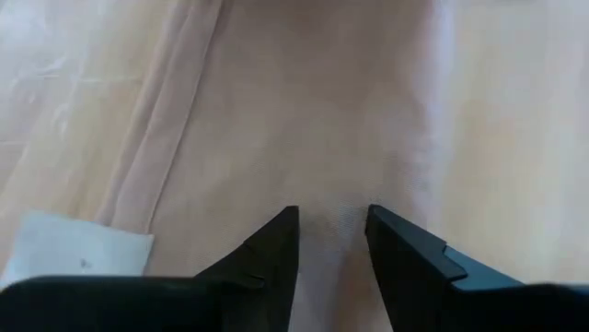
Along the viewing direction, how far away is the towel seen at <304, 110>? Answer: The estimated depth of the towel seen at <304, 110> from the camera is 12.6 cm.
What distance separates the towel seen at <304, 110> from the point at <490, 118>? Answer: A straight line from the towel seen at <304, 110> to the point at <490, 118> would be 7.7 cm long.
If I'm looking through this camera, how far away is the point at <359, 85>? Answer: The depth at the point at <359, 85> is 12.6 cm.
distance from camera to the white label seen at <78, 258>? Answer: The estimated depth of the white label seen at <78, 258> from the camera is 11.8 cm.
